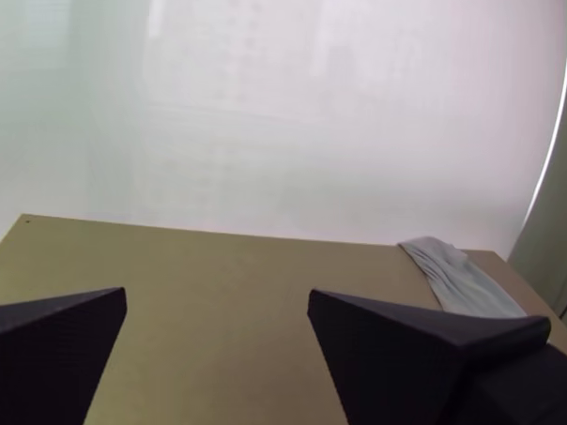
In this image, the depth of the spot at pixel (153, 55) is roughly 17 in.
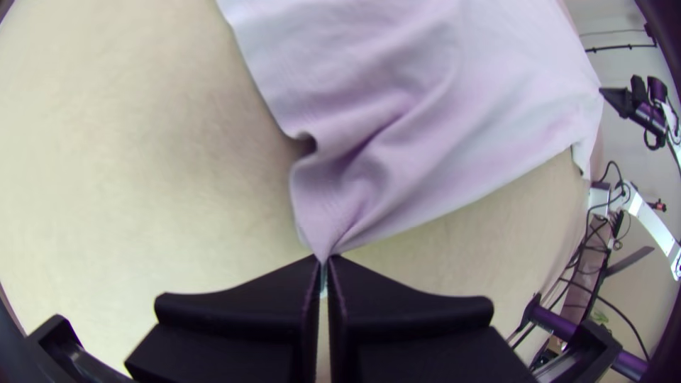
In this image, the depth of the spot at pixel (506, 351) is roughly 1 in.
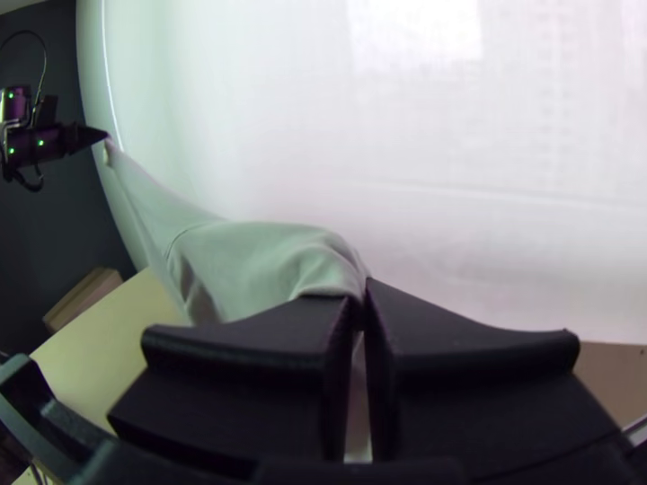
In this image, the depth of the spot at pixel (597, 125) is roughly 10 in.
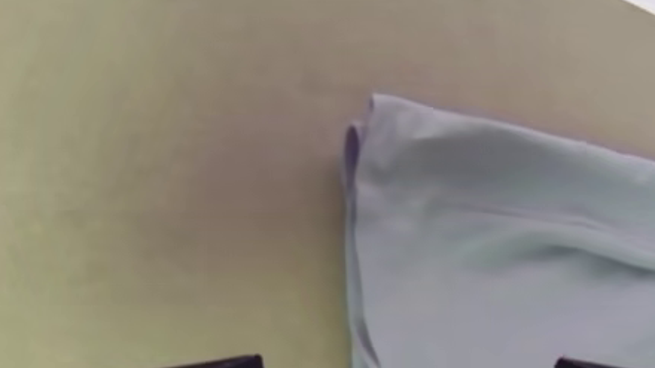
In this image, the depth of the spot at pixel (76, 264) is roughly 6 in.
